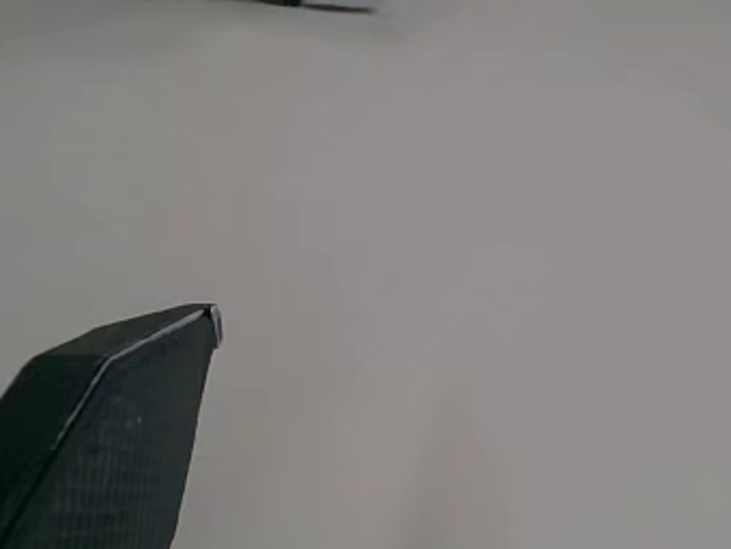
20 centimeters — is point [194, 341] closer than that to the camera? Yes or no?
Yes

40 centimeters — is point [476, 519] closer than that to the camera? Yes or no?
Yes

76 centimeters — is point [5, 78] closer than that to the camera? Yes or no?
Yes

